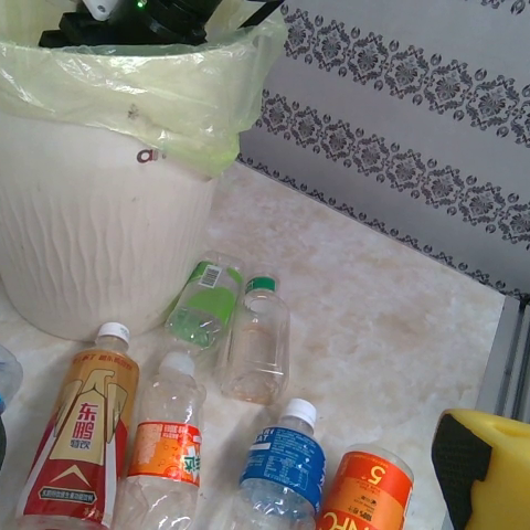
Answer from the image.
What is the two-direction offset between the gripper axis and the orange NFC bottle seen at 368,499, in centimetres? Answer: right by 11.2, then down by 22.3
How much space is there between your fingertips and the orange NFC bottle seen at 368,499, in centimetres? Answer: 28.8
